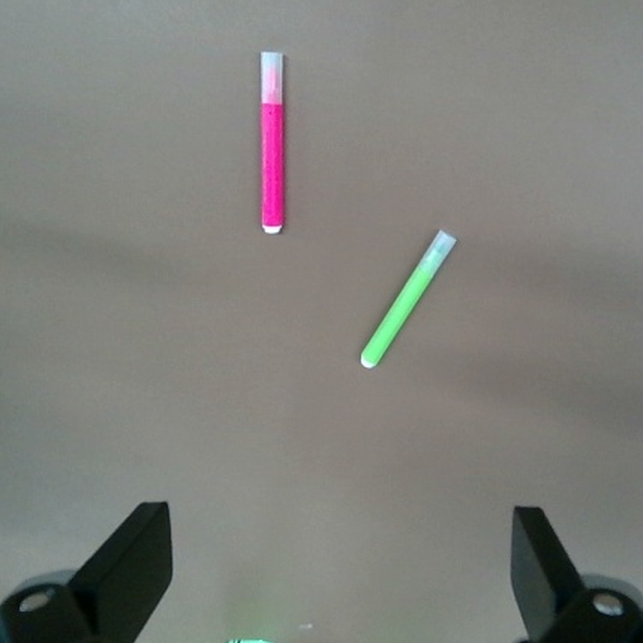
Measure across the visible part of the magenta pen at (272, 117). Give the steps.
True size ≈ 13.2 cm
Edge pixels: (272, 53), (272, 233)
Apparent size = 233 - 53 = 180 px
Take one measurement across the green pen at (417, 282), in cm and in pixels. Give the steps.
True size ≈ 13.3 cm
Edge pixels: (365, 366), (448, 234)
Apparent size = sqrt((448 - 365)^2 + (366 - 234)^2) = 156 px
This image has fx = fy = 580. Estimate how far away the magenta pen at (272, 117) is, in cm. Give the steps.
Distance = focal length * true size / apparent size = 580 * 13.2 / 180 = 42.5 cm
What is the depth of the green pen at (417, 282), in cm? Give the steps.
Distance = focal length * true size / apparent size = 580 * 13.3 / 156 = 49.4 cm
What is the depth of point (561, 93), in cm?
42.6
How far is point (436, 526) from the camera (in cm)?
56.6
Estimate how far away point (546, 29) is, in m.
0.411
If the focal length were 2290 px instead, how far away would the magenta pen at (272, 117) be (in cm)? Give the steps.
Distance = focal length * true size / apparent size = 2290 * 13.2 / 180 = 167.9 cm
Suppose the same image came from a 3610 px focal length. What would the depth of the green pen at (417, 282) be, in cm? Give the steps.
Distance = focal length * true size / apparent size = 3610 * 13.3 / 156 = 307.8 cm
